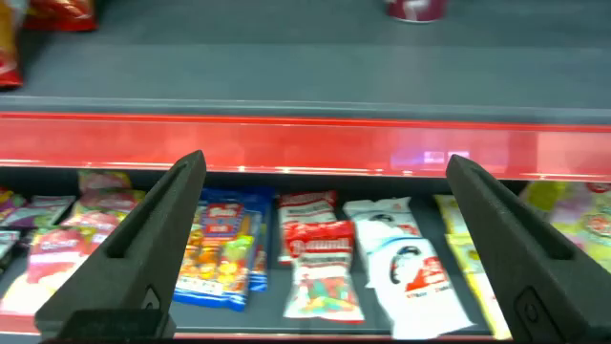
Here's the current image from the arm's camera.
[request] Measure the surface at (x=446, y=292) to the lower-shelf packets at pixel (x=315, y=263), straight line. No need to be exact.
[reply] approximately 19 centimeters
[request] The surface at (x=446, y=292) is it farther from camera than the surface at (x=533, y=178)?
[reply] yes
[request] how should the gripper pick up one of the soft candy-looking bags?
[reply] pinch it gently by an edge so the bag doesn't tear or get crushed.
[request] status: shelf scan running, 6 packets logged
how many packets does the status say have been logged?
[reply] 6 packets
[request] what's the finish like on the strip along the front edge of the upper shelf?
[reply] plain glossy red with shiny reflections
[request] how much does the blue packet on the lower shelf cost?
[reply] i can't tell its price from the photo.
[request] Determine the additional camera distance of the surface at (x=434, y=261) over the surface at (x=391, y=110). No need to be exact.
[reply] approximately 26 centimeters
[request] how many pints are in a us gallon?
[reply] 8 pints
